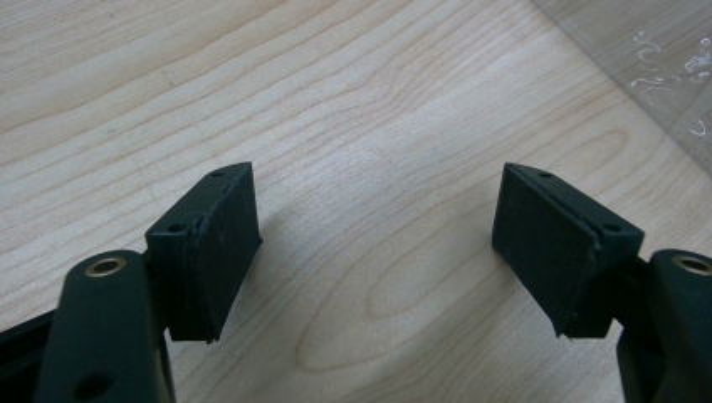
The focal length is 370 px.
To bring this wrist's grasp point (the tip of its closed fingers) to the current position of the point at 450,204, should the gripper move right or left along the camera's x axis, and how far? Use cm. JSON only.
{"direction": "right", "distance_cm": 2.4}

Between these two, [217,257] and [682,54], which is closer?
[217,257]

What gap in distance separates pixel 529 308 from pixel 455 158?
0.049m

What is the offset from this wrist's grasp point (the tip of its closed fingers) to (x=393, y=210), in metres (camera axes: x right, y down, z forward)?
(0.007, 0.007, 0.002)

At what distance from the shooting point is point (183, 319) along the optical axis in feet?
0.227

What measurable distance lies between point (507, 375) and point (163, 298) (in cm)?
8.2

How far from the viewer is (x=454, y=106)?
0.127 metres

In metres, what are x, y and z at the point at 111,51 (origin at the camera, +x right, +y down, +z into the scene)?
(-0.090, -0.055, 0.133)

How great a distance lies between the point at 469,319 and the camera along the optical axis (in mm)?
97

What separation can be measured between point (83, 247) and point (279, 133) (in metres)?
0.065

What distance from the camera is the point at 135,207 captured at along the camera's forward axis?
107mm

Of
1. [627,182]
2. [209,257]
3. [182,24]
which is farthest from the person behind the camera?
[182,24]

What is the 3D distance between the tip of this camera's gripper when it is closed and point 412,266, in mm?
26

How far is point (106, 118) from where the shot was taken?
120mm

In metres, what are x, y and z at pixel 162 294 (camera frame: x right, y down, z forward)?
(-0.036, 0.017, 0.067)

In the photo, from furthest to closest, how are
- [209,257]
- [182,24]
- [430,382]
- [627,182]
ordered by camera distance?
[182,24] > [627,182] > [430,382] > [209,257]

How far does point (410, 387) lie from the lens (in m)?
0.090

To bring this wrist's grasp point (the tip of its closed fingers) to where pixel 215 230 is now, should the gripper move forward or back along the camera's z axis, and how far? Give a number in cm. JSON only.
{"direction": "back", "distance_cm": 3.5}

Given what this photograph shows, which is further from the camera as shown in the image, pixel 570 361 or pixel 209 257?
pixel 570 361

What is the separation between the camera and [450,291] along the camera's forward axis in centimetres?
10.0

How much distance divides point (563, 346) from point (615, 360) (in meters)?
0.013

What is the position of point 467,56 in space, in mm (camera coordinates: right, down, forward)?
(42, -55, 137)

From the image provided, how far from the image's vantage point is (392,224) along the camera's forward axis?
0.354 feet

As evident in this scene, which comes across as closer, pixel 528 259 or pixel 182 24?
pixel 528 259

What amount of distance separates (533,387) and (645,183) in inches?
2.99

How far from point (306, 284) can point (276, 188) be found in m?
0.031

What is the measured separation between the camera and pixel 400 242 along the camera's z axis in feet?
0.347
